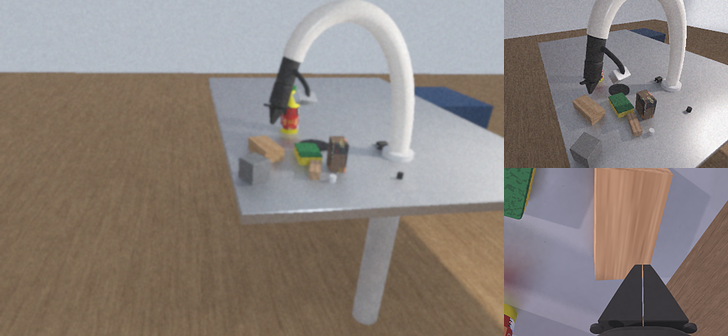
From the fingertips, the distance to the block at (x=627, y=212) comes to 7 centimetres.
